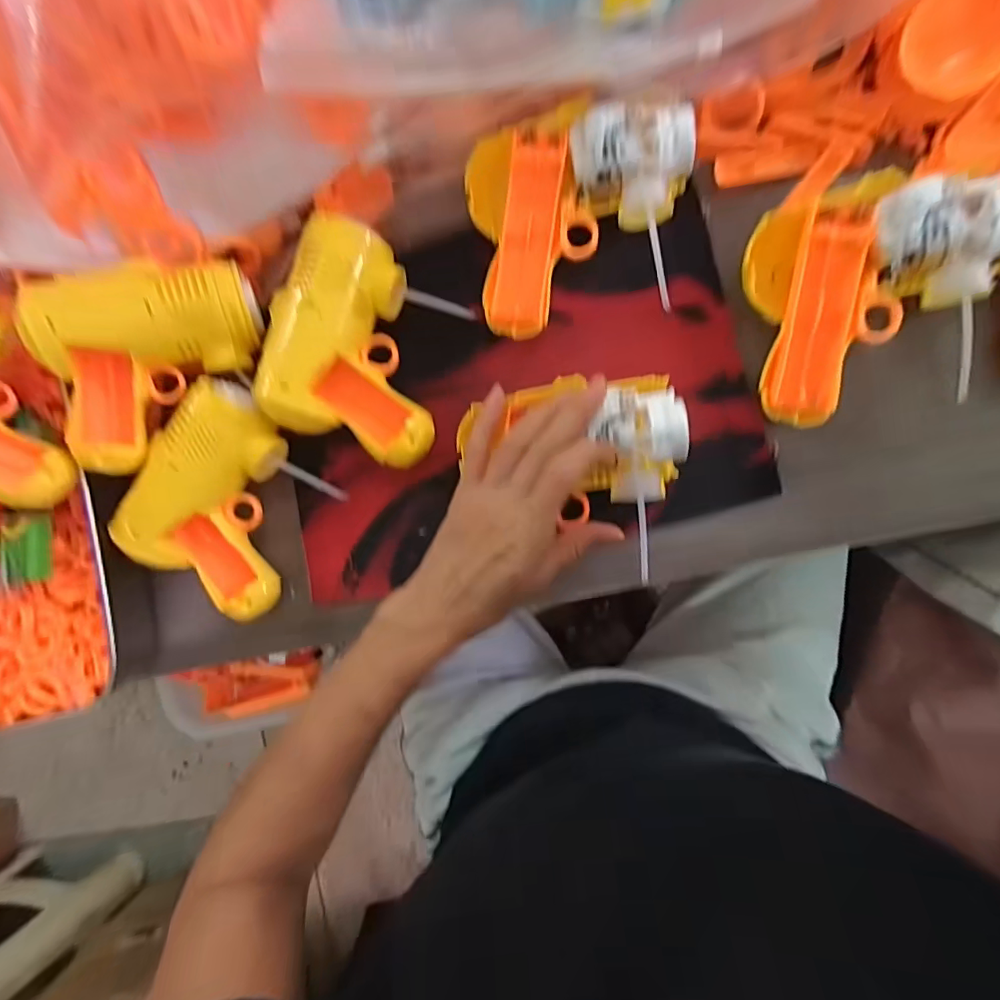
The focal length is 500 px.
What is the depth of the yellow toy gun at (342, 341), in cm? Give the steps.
Edges: (368, 225), (369, 455)
True size ≈ 14.9 cm
Size in pixels = √((369 - 368)² + (455 - 225)²) = 230 px
Distance = focal length × true size / size in pixels = 500 × 14.9 / 230 = 32.4 cm
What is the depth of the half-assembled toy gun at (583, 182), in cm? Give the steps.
Edges: (481, 295), (693, 107)
True size ≈ 17.7 cm
Size in pixels = √((693 - 481)² + (295 - 107)²) = 283 px
Distance = focal length × true size / size in pixels = 500 × 17.7 / 283 = 31.3 cm
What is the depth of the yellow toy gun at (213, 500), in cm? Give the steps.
Edges: (249, 390), (142, 565)
True size ≈ 13.9 cm
Size in pixels = √((249 - 142)² + (565 - 390)²) = 205 px
Distance = focal length × true size / size in pixels = 500 × 13.9 / 205 = 33.9 cm
